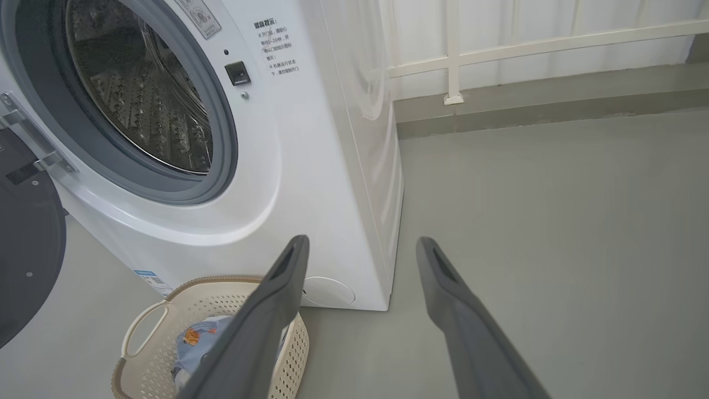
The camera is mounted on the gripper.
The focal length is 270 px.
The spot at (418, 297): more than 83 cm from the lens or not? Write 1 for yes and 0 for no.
0
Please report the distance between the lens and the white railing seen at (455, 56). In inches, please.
Looks like 37.3 in.
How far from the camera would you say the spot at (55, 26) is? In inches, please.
The spot at (55, 26) sits about 13.4 in away.
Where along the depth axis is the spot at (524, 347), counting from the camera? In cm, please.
Somewhere near 42.3 cm.
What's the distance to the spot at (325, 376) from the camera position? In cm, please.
46.3 cm.
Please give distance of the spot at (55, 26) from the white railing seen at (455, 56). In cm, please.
~100.8 cm
